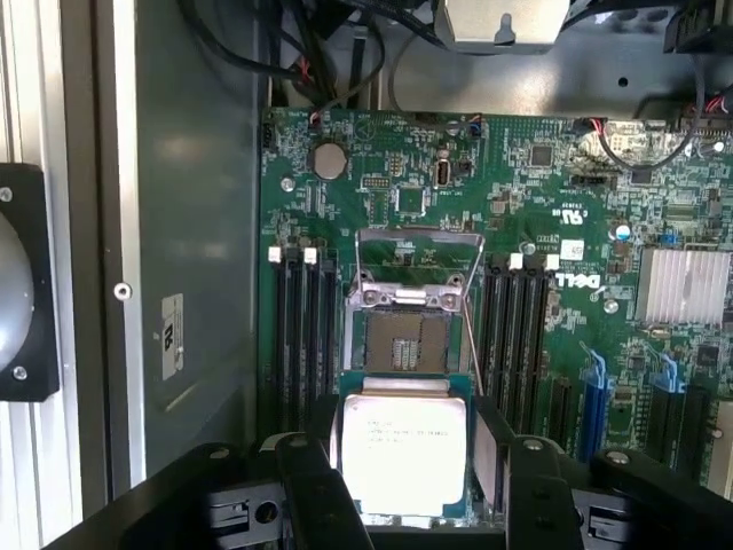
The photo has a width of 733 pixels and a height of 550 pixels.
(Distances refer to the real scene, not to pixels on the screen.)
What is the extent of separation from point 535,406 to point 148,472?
0.219 metres

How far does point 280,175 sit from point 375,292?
0.088 meters

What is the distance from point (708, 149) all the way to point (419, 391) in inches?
9.18

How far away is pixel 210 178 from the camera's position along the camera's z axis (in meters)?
0.197

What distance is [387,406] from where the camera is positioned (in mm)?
136

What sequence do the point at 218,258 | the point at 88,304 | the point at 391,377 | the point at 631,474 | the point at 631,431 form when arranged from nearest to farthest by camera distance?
the point at 631,474, the point at 88,304, the point at 391,377, the point at 218,258, the point at 631,431

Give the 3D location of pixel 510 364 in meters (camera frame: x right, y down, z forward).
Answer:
(0.086, 0.051, 0.269)

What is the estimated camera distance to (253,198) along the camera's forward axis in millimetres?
260

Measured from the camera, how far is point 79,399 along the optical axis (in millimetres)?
124

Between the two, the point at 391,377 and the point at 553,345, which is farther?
the point at 553,345

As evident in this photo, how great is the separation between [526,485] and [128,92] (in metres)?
0.130

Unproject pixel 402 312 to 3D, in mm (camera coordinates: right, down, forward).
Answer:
(21, 19, 264)

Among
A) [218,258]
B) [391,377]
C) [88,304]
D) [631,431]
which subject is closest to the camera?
[88,304]

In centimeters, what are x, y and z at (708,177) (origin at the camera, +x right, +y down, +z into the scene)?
(19.5, -5.9, 25.4)

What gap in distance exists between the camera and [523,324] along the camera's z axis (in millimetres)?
265

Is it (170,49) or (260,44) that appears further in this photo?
(260,44)

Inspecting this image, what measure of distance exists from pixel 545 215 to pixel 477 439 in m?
0.169

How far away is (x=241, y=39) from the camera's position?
8.90 inches

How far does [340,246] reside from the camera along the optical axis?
268mm

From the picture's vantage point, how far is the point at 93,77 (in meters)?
0.114

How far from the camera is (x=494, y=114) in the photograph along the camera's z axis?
0.835ft

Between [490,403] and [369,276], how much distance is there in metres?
0.140
